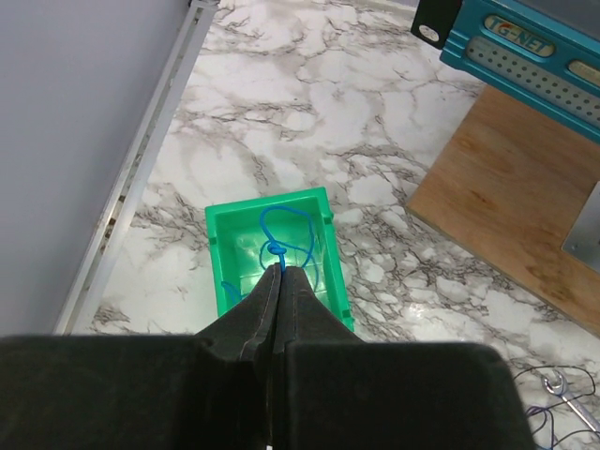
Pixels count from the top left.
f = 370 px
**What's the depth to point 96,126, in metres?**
Approximately 0.422m

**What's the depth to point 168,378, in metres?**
Approximately 0.032m

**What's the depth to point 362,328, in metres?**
Approximately 0.411m

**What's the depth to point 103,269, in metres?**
Approximately 0.432m

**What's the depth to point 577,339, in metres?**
Approximately 0.408m

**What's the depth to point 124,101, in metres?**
Approximately 0.458m

